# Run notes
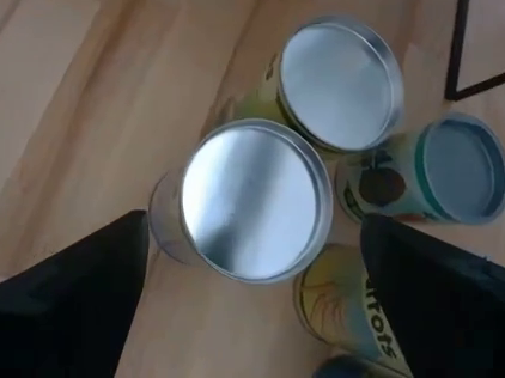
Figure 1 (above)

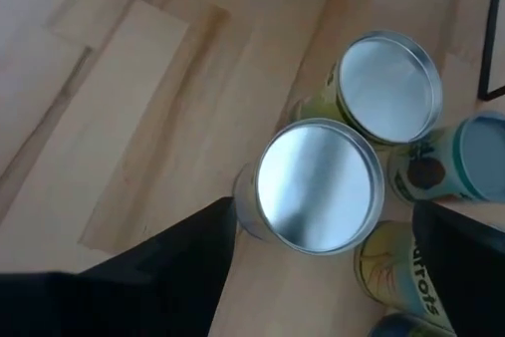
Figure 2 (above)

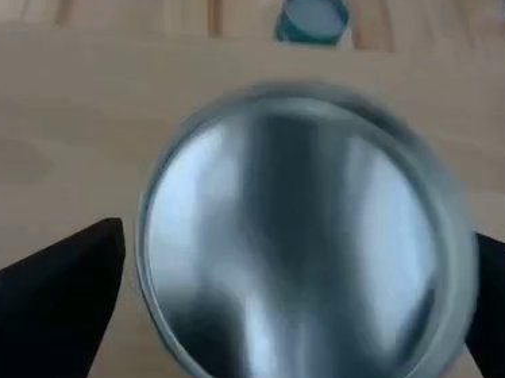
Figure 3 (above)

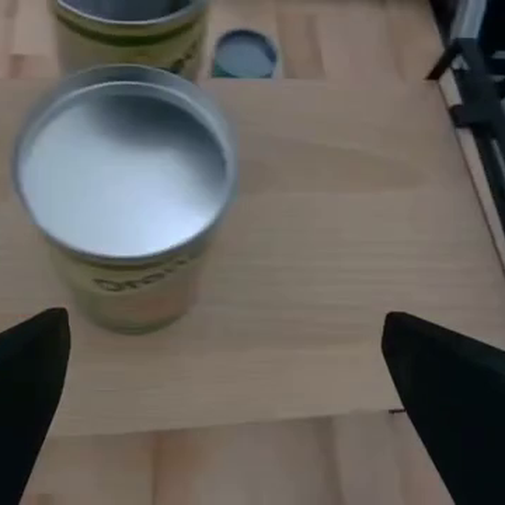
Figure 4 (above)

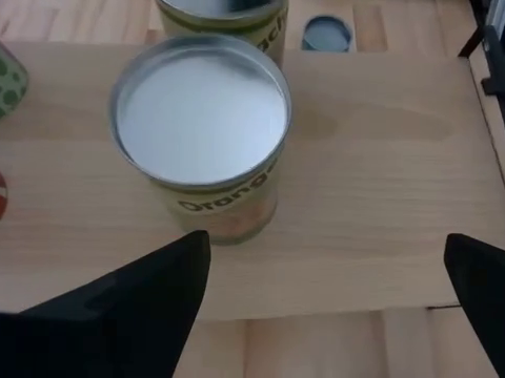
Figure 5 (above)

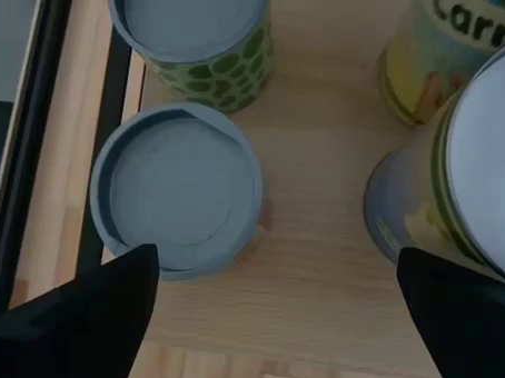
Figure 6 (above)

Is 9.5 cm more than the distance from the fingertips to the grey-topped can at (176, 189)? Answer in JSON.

{"value": true}

